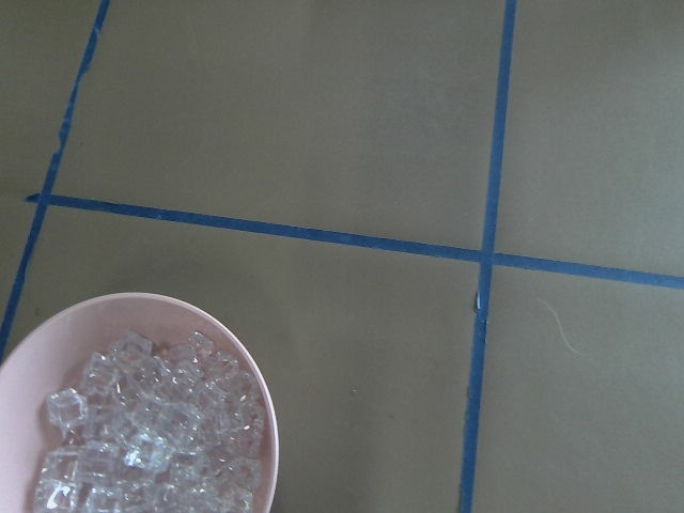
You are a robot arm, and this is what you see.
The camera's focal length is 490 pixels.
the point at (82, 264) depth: 44 centimeters
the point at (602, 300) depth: 40 centimeters
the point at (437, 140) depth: 44 centimeters
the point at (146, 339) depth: 38 centimeters
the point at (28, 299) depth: 44 centimeters
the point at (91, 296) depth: 43 centimeters
